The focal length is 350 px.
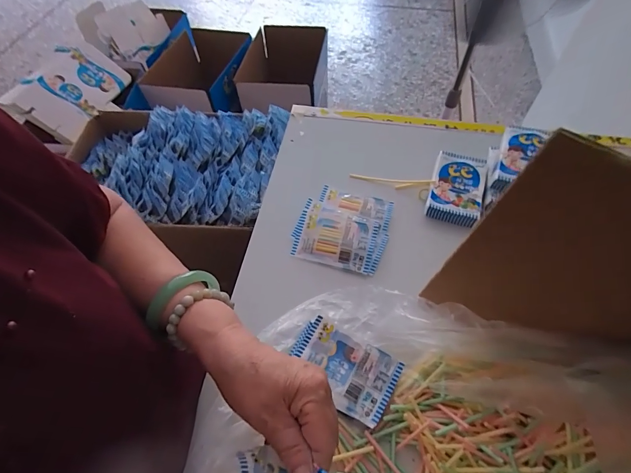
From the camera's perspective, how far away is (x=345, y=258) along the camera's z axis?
0.45m

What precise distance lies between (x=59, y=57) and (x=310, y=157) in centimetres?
224.2

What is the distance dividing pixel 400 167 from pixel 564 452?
0.43 metres

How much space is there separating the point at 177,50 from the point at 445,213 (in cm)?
111.7

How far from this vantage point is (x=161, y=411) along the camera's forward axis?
289 mm

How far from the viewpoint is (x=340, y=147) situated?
608mm

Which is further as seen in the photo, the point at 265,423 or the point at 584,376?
the point at 584,376

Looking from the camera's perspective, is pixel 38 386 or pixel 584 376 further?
pixel 584 376

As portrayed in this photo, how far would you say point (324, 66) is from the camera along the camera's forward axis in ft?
3.86

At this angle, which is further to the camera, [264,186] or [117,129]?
[117,129]

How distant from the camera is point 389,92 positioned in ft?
5.56

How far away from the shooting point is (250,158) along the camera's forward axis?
2.239ft

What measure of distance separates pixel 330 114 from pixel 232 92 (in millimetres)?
540

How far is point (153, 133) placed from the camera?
2.315 ft

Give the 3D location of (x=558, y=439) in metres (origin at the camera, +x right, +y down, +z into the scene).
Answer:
(0.203, 0.170, 0.291)

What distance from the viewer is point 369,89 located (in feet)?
5.62

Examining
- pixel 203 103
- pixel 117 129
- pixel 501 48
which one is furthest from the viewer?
pixel 501 48

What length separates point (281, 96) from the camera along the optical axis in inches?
37.46

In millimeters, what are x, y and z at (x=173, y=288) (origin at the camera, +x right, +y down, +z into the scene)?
(-128, 47, 313)

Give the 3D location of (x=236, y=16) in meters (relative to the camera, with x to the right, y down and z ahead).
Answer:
(-0.481, -1.338, 2.112)

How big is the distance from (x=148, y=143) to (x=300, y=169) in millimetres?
316

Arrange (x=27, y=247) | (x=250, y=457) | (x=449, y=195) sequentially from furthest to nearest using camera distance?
(x=449, y=195)
(x=250, y=457)
(x=27, y=247)

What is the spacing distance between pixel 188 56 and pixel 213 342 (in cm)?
119.0
